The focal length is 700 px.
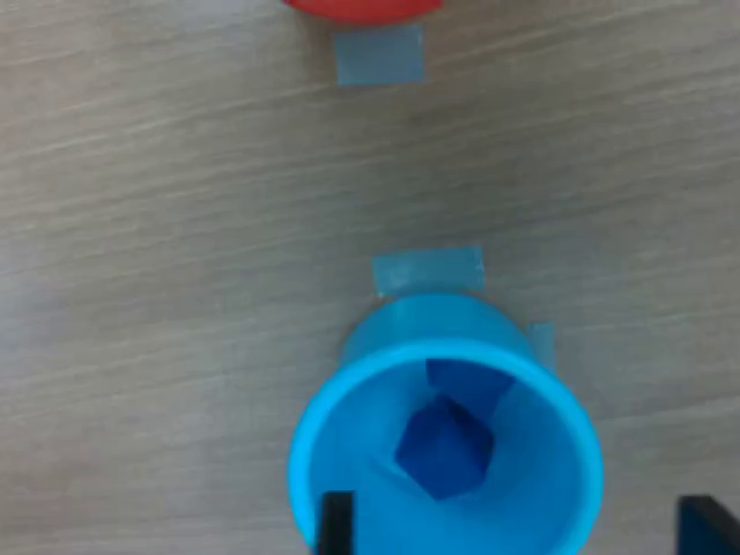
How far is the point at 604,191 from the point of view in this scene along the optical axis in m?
0.268

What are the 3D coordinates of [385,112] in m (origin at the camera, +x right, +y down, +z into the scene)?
(0.006, -0.062, 0.264)

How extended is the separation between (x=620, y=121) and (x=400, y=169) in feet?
0.268

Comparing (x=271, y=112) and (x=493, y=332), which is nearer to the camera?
(x=493, y=332)

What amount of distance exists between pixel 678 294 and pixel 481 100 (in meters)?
0.108

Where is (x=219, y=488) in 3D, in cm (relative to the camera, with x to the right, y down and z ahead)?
(-6.7, 9.3, 31.8)

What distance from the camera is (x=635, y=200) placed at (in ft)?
0.881

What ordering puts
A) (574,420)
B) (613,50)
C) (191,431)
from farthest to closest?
(191,431)
(613,50)
(574,420)

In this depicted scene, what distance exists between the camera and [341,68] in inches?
10.26

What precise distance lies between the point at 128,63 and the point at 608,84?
17.6 cm

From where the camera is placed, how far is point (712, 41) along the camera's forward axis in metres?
0.250

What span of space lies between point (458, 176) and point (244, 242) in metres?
0.088

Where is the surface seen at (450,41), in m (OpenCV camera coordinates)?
(0.029, -0.086, 0.255)

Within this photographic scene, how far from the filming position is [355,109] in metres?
0.265

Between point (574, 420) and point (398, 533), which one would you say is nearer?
point (574, 420)

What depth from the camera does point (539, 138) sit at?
264 millimetres

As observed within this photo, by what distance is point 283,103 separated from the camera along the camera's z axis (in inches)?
10.45

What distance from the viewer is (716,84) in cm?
25.4

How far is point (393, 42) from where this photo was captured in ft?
0.842

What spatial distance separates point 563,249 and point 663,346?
0.189ft

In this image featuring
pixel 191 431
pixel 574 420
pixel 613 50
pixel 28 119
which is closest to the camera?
pixel 574 420

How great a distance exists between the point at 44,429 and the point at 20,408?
0.014 metres

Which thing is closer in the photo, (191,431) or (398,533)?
(398,533)
